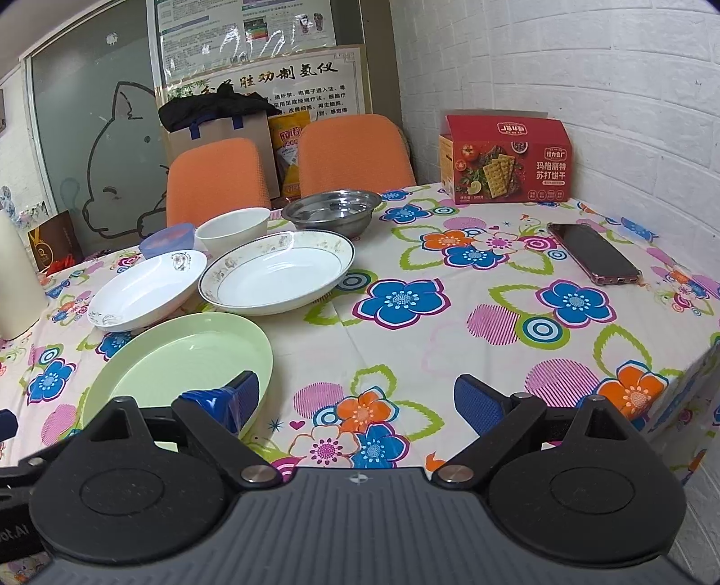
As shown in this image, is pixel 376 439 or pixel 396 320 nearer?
pixel 376 439

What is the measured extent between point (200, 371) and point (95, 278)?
445mm

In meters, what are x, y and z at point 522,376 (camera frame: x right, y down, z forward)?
(0.121, 0.059, 0.225)

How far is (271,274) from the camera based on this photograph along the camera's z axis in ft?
1.30

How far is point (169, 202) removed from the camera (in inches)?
36.65

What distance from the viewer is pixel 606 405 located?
0.07 meters

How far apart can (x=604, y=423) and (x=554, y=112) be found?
2.010 ft

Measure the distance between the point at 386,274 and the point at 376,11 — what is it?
4.436 ft

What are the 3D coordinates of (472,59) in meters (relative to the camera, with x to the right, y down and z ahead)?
(0.285, -0.599, 0.660)

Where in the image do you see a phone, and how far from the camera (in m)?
[594, 259], 0.329 m

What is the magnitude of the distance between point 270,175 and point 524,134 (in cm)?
98.5

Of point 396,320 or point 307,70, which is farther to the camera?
point 307,70

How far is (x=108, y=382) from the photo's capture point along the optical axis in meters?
0.26

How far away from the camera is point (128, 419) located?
0.216 ft

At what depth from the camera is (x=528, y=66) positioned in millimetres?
481

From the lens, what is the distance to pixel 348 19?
1051 millimetres

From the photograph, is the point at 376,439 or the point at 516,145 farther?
the point at 516,145

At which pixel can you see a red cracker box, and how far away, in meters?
(506,160), 0.461 meters

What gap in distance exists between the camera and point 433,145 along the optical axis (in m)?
1.08
